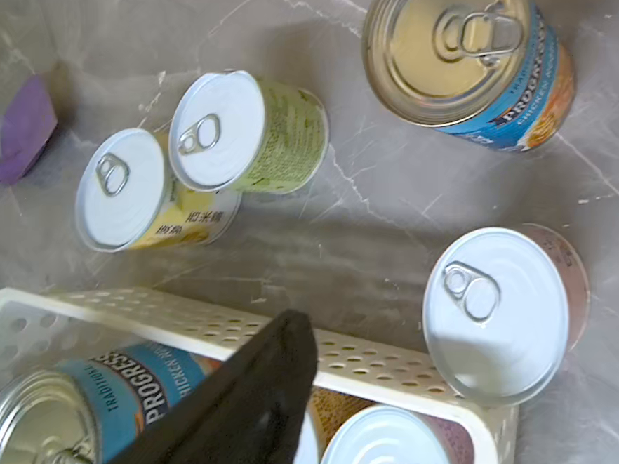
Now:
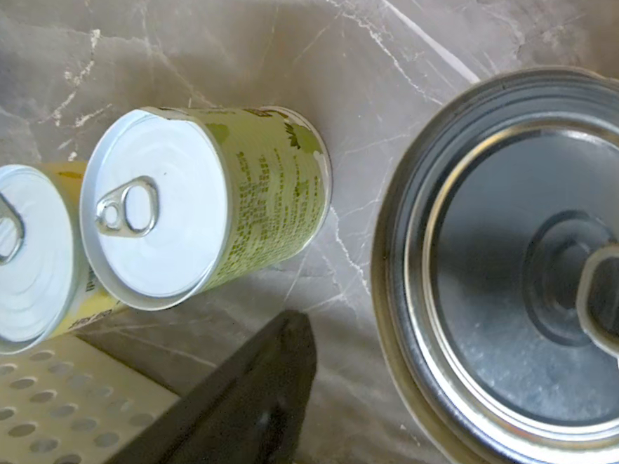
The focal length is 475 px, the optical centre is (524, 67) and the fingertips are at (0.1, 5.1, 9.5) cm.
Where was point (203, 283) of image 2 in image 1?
[247, 168]
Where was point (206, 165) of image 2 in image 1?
[250, 95]
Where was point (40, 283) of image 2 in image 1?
[138, 201]
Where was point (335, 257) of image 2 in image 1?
[334, 177]
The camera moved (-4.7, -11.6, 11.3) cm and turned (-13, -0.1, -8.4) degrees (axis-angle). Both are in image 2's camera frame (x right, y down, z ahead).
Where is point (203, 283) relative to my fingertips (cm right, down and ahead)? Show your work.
In image 1: (247, 168)
Lens distortion: small
Without the rotation = (247, 168) rotated by (13, 0.1, 8.4) degrees = (248, 18)
Parallax in y = 18 - 283 = -265 px
Pixels from centre = 18 - 67 = -49 px
Depth = (focal length × move down - pixels from centre × move ahead) / parallax = (475 × (-11.6) - (-49) × 11.3) / (-265) = (-5510 - (-553.7)) / (-265) = -4956.3 / (-265) = 18.7 cm
Right of the camera ≈ -12.8 cm
Down from the camera ≈ 8.0 cm
From the fingertips = (right, down, depth) - fingertips = (-12.8, 8.0, 18.7) - (0.1, 5.1, 9.5) = (-12.9, 2.9, 9.2) cm
Would closing now pinch that exact spot? no
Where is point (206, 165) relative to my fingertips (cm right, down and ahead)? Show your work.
In image 1: (250, 95)
Lens distortion: small
Without the rotation = (250, 95) rotated by (13, 0.1, 8.4) degrees = (252, -55)
Parallax in y = -55 - 165 = -220 px
Pixels from centre = -55 - 67 = -122 px
Depth = (focal length × move down - pixels from centre × move ahead) / parallax = (475 × (-11.6) - (-122) × 11.3) / (-220) = (-5510 - (-1378.6)) / (-220) = -4131.4 / (-220) = 18.8 cm
Right of the camera ≈ -12.7 cm
Down from the camera ≈ 3.6 cm
From the fingertips = (right, down, depth) - fingertips = (-12.7, 3.6, 18.8) - (0.1, 5.1, 9.5) = (-12.8, -1.5, 9.3) cm
Would closing now pinch that exact spot? no
